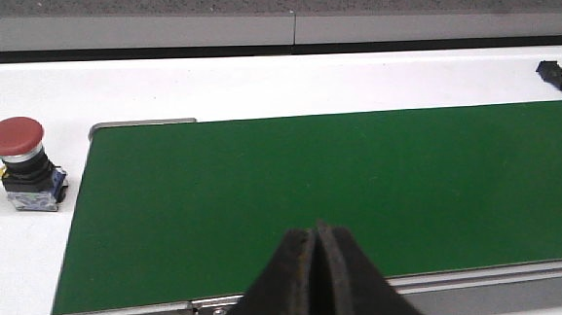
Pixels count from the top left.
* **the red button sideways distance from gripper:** left 0.209 metres
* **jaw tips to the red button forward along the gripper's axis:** 0.241 metres
